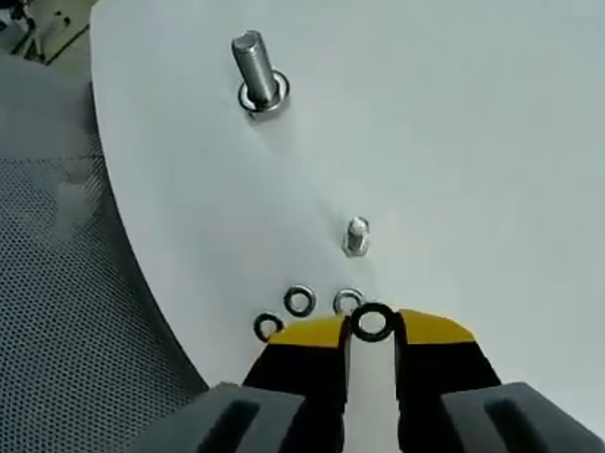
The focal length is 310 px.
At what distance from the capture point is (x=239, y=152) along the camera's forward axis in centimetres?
21.1

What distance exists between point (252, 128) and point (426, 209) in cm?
13.2

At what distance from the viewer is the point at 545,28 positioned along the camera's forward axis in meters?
0.197

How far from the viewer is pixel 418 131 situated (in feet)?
0.645

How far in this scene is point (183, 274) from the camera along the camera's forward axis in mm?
201

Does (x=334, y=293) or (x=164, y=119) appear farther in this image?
(x=164, y=119)

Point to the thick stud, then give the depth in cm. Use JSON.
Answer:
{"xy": [253, 69], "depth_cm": 16.6}

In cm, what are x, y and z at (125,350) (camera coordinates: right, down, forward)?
(-13.5, 9.6, 19.2)

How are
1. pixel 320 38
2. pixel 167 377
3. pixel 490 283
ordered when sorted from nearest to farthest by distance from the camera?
pixel 490 283 → pixel 167 377 → pixel 320 38

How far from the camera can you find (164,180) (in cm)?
21.6

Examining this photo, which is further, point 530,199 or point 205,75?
point 205,75

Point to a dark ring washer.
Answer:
(373, 321)

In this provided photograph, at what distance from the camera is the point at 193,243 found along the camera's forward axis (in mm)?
204

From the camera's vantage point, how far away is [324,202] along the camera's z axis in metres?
0.197

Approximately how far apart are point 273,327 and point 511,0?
15.05 inches

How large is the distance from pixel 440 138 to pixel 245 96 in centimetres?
14.1

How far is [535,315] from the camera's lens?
0.163 meters

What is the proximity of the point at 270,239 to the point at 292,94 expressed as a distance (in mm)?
106

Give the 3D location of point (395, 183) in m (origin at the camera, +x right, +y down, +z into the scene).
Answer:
(0.060, -0.028, 0.193)
